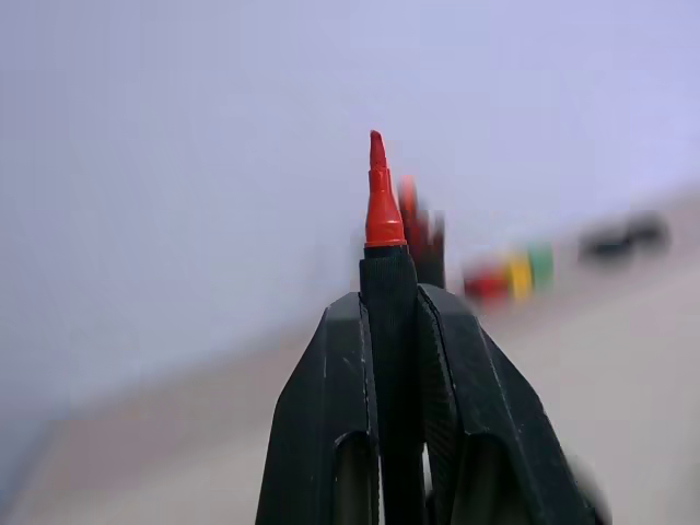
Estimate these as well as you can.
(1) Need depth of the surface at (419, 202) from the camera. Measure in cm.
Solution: Approx. 63.8 cm.
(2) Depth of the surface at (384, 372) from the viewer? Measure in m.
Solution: Approx. 0.087 m.
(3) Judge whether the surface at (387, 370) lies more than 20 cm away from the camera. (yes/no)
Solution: No.
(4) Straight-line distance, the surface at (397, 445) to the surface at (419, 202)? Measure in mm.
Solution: Approx. 574 mm.
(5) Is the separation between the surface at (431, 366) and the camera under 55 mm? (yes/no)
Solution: No.
